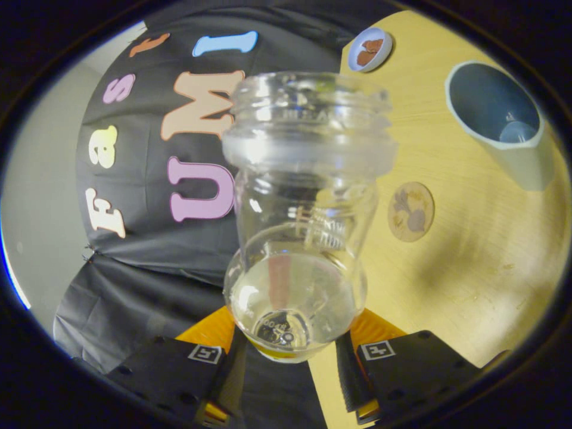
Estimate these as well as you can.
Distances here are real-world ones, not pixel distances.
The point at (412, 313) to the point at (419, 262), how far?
about 71 millimetres
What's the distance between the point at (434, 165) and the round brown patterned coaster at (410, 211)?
about 77 millimetres
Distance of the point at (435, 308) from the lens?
about 136 millimetres
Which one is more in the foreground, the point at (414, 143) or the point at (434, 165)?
the point at (434, 165)
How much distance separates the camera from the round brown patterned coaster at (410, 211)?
about 219 millimetres
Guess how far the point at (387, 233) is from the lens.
about 256 millimetres
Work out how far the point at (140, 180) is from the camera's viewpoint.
about 681 millimetres
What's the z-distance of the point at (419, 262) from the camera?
about 185 millimetres
